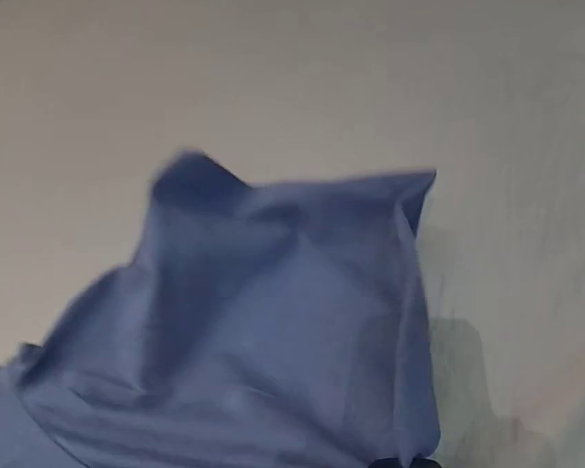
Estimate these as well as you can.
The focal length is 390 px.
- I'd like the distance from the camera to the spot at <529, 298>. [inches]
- Around 6.5 in.
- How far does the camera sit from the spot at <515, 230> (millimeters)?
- About 189 mm.
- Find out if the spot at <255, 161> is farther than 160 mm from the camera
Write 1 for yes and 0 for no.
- 1
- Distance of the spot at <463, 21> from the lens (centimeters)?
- Maybe 33.6 cm.
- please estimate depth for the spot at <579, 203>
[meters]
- Looks like 0.195 m.
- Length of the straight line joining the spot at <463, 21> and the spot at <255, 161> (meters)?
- I'd say 0.266 m.
